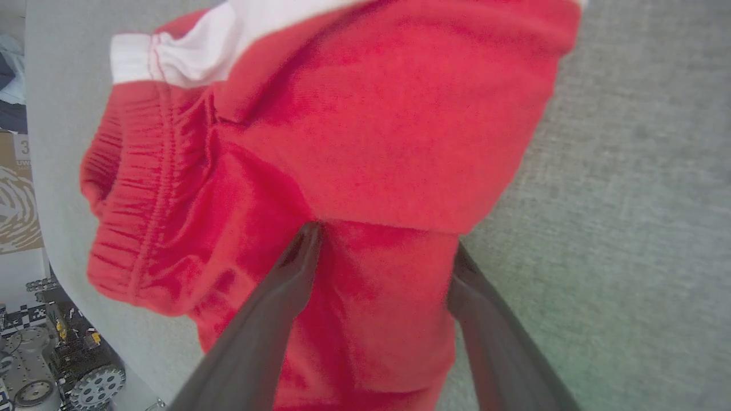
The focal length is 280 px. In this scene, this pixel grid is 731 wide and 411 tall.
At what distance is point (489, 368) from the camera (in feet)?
0.207

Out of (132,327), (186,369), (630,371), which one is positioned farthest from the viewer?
(132,327)

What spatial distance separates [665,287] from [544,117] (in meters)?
0.057

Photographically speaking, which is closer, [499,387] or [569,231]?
[499,387]

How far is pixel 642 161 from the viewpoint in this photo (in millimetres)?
74

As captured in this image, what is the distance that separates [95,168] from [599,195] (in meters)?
0.187

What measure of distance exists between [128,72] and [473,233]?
13.7 cm

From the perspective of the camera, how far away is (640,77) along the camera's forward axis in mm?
73

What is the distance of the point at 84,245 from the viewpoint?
24.6 cm

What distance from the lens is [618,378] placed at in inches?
3.13

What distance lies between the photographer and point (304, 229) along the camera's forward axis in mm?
100

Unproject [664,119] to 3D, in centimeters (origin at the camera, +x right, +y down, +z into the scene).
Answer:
(7.8, -2.2, 7.1)

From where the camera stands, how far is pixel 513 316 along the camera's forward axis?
0.069 metres

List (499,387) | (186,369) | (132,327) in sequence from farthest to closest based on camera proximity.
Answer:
1. (132,327)
2. (186,369)
3. (499,387)

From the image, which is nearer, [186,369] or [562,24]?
[562,24]

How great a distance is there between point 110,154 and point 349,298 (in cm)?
12.0

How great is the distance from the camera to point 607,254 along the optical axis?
79 millimetres

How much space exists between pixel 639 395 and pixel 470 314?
0.057 m

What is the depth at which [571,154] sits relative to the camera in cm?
8.1

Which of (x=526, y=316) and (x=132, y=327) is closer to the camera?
(x=526, y=316)

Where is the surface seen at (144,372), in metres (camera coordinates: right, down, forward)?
(-0.191, 0.145, 0.233)

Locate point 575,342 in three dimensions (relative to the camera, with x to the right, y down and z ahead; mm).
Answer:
(63, 42, 84)

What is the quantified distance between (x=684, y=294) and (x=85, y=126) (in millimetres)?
352
